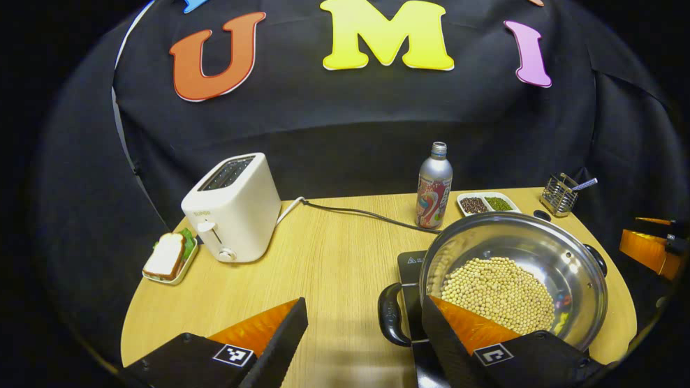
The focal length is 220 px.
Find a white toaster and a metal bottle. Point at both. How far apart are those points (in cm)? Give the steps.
White toaster: at (231, 206), depth ≈ 28.3 cm
Metal bottle: at (434, 189), depth ≈ 36.2 cm
Gap across the image ≈ 31.2 cm
Depth gap = 36.2 - 28.3 = 7.9 cm
Straight-line distance = √(gap across the image² + depth gap²) = √(31.2² + 7.9²) = 32.2 cm
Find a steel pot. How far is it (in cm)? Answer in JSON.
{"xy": [539, 247], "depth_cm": 26.4}
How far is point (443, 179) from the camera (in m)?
0.346
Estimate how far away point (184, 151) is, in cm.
45.6
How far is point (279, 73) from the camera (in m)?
0.404
